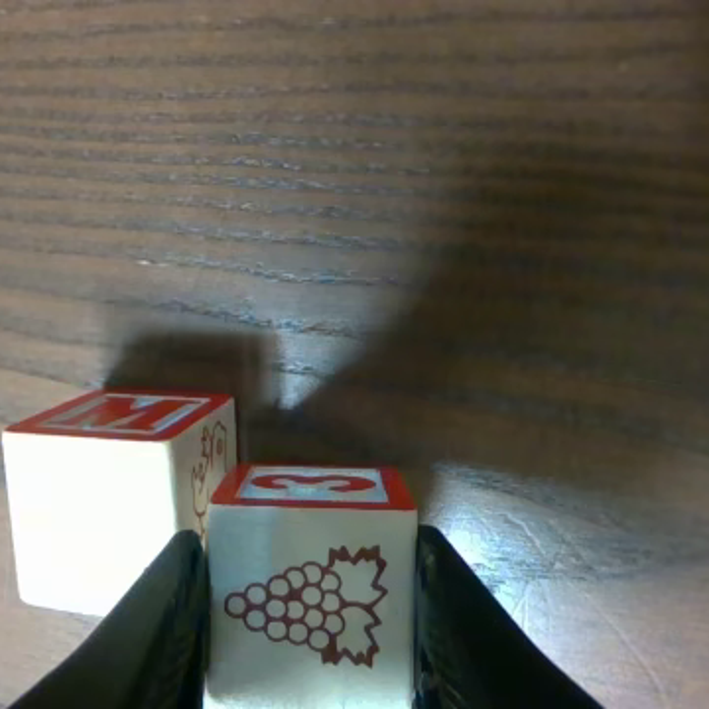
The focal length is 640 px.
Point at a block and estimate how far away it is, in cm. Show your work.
Position in the image: (314, 524)
Opposite edges: (213, 585), (412, 589)
Size in pixels = √((412 - 213)² + (589 - 585)²) = 199 px
True size ≈ 2.7 cm
Depth = focal length · true size / size in pixels = 640 · 2.7 / 199 = 8.7 cm
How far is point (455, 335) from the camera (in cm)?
11.0
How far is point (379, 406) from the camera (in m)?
0.115
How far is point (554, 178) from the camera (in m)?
0.101
